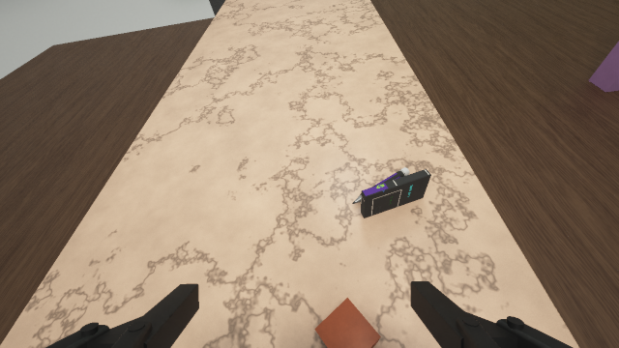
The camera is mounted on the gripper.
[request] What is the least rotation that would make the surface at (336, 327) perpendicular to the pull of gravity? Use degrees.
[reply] 0 deg.
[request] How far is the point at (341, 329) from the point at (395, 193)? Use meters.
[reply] 0.140m.
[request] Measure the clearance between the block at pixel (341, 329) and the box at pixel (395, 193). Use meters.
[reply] 0.095m.
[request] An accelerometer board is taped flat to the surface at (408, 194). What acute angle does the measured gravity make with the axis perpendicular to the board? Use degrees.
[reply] 90 deg.
